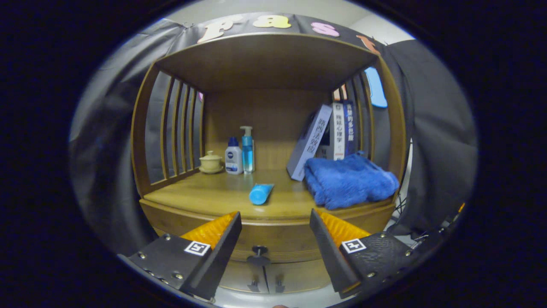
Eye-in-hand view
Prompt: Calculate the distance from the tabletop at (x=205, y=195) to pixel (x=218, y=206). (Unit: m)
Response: 0.067 m

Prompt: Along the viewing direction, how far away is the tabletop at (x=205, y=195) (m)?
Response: 0.268 m

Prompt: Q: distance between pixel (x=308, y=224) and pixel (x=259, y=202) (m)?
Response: 0.096 m

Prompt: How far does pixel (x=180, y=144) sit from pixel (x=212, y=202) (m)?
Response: 0.279 m

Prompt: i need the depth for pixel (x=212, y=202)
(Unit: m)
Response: 0.238 m

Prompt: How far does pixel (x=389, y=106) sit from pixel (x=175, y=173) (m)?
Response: 0.592 m

